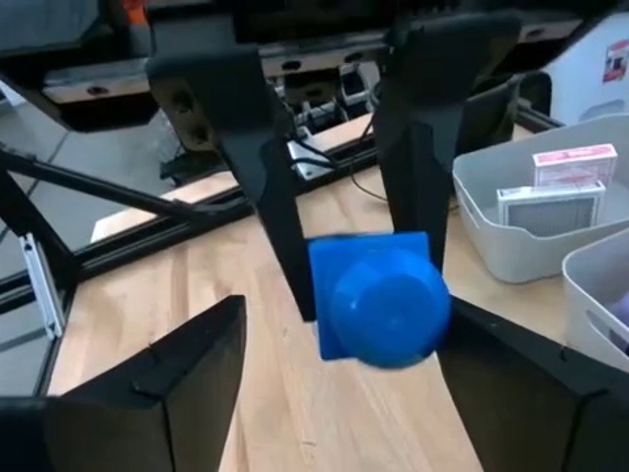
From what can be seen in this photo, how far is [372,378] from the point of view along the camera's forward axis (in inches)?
15.25

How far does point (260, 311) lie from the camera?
1.613ft

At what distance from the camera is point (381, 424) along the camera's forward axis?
0.351 m

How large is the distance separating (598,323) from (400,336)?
285mm

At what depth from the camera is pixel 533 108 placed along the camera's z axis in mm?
691

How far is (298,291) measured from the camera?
0.121 metres

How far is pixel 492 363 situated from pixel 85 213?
307.3 centimetres

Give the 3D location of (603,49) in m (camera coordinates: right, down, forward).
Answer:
(1.209, -0.782, 1.818)

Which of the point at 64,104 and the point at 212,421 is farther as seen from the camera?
the point at 64,104

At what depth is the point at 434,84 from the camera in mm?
122

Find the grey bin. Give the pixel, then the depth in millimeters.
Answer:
(520, 255), 395 millimeters

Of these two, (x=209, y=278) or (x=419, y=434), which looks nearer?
(x=419, y=434)

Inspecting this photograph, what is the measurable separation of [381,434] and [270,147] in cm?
30.0

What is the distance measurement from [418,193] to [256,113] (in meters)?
0.051

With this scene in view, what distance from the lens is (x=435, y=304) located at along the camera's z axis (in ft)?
0.306

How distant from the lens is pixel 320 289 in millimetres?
106

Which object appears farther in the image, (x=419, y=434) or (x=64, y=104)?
(x=419, y=434)

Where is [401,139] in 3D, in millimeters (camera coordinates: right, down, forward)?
(27, -29, 131)
